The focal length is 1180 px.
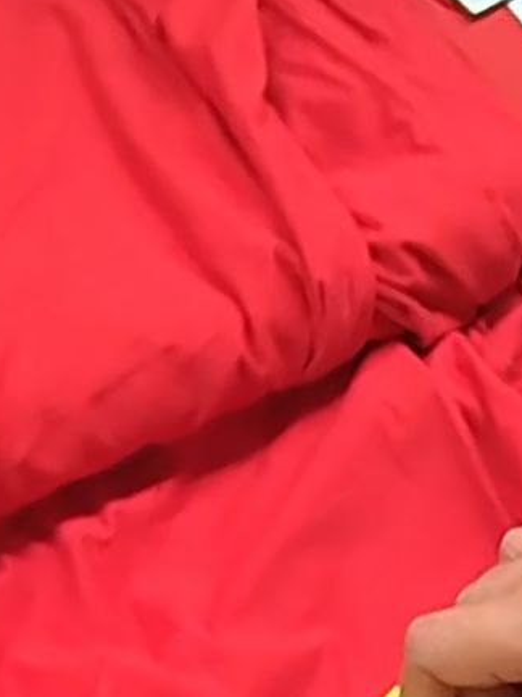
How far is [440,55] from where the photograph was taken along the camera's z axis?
66.6cm

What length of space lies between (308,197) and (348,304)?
0.054m

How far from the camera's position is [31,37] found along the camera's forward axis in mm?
612

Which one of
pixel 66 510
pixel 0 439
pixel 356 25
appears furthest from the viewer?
pixel 356 25

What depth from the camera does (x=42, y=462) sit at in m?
0.517

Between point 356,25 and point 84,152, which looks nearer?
point 84,152

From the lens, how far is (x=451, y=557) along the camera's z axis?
545 mm

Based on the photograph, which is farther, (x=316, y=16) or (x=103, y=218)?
(x=316, y=16)

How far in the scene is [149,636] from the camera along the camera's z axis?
52.5 cm

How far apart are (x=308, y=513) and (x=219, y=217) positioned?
0.145 metres

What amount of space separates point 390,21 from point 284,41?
93 mm

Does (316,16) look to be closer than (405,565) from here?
No

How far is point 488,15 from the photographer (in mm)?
732

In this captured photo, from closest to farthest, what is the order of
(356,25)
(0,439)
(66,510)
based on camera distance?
(0,439) → (66,510) → (356,25)

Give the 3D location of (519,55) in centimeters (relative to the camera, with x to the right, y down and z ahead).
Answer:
(15.6, -17.6, 71.2)

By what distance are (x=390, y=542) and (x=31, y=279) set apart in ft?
0.667

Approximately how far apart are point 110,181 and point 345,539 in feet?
0.661

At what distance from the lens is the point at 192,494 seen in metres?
0.570

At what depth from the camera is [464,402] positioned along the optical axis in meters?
0.554

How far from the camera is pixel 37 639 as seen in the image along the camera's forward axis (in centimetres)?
53.2

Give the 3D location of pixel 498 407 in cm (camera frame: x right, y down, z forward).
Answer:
(11.1, 2.7, 54.3)

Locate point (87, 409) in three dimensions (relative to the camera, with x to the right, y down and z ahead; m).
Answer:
(-0.074, 0.026, 0.512)

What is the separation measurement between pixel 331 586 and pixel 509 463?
0.101m
